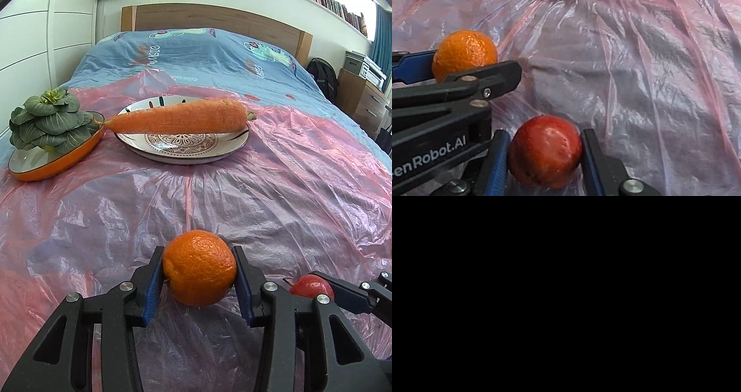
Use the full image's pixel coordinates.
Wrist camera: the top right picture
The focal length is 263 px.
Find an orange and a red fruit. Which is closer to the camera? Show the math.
Orange: at (465, 54), depth ~ 13.9 cm
Red fruit: at (545, 157), depth ~ 9.7 cm
Depths: 9.7 < 13.9
Closer to the camera: red fruit
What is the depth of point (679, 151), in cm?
11.4
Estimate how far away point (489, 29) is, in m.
0.21
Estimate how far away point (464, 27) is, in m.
0.21
